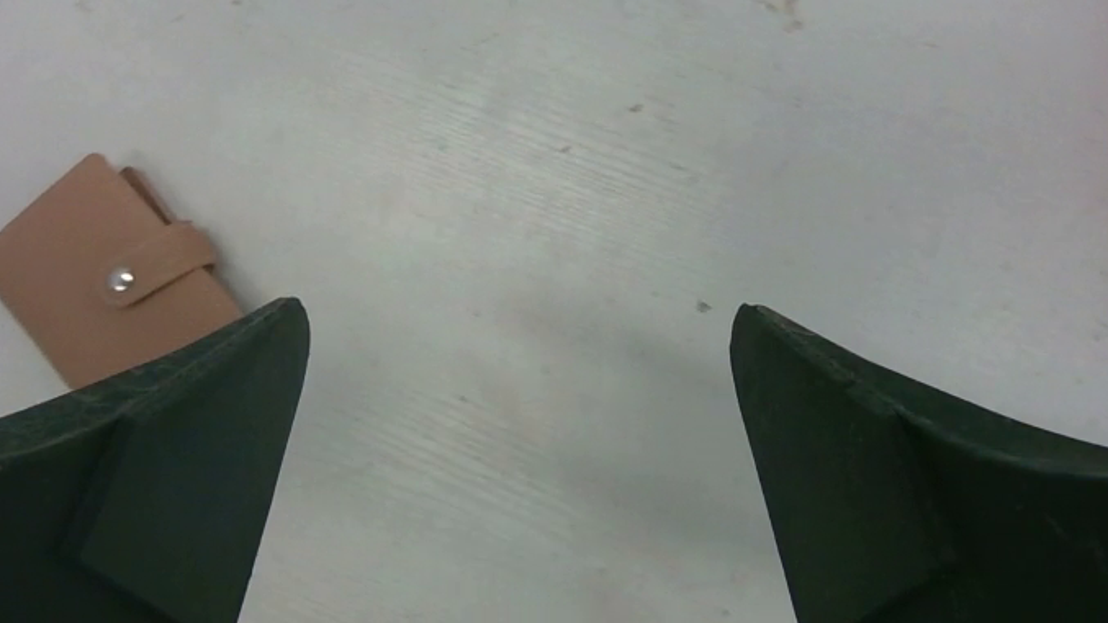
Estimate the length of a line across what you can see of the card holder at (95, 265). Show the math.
Real size ≈ 8.0 cm
Edges: (34, 339), (182, 221)
Apparent size = √((182 - 34)² + (339 - 221)²) = 189 px
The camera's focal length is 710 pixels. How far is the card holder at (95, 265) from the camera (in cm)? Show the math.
Distance = focal length · real size / apparent size = 710 · 8.0 / 189 = 30.1 cm
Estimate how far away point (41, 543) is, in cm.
6.7
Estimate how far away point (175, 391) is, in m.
0.093
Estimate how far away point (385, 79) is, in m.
0.305
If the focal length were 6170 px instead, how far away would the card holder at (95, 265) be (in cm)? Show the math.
Distance = focal length · real size / apparent size = 6170 · 8.0 / 189 = 261.2 cm
